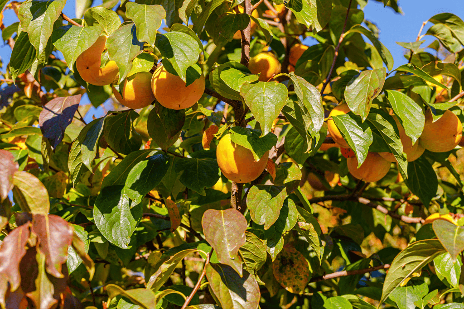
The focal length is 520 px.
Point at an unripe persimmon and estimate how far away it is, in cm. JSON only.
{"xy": [176, 90], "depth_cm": 64.7}
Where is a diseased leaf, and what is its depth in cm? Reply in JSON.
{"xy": [225, 235], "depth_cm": 58.9}
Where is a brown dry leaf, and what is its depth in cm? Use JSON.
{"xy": [291, 269], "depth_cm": 82.5}
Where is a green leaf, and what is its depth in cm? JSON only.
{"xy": [389, 136], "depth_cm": 72.3}
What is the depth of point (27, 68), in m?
0.684
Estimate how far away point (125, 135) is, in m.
0.808
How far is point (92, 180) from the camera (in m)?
0.952
